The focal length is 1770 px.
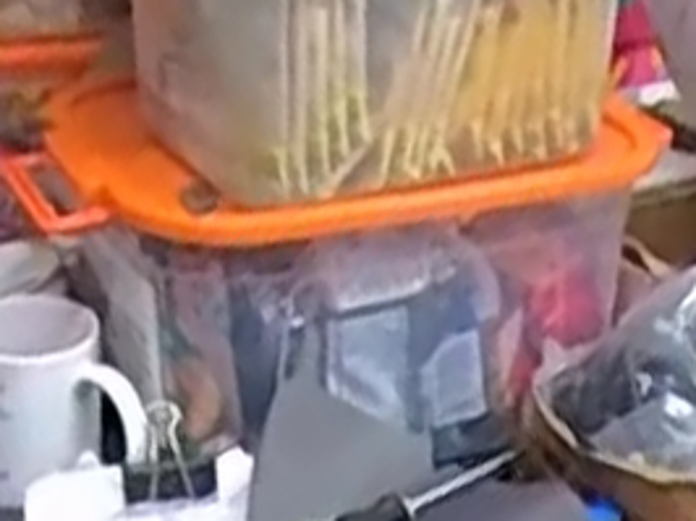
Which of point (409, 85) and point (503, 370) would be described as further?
point (503, 370)

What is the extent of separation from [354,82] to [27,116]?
27.9 cm

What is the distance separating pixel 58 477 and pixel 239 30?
0.26 m

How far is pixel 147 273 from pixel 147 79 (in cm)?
12.5

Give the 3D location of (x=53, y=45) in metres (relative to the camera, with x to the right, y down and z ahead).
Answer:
(-0.182, -0.133, 1.100)

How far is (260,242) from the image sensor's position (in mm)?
930

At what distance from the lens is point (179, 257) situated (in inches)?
36.37

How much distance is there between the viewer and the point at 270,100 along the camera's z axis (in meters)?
0.90

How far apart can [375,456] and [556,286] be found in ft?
0.47

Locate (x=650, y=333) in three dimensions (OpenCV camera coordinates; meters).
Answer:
(0.164, 0.040, 0.953)

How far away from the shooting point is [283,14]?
86.5cm

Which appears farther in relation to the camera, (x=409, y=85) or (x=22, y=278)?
(x=22, y=278)

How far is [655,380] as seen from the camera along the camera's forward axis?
0.93 metres

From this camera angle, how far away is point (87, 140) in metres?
1.02

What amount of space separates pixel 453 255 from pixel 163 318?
0.535 feet

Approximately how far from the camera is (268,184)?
912 millimetres

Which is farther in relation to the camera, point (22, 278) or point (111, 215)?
point (22, 278)

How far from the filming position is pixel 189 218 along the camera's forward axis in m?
0.92

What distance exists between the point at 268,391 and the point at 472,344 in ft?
0.40

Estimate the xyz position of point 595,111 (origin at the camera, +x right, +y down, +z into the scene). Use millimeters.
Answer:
(139, -84, 991)

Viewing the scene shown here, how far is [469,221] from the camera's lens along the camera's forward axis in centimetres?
97.6
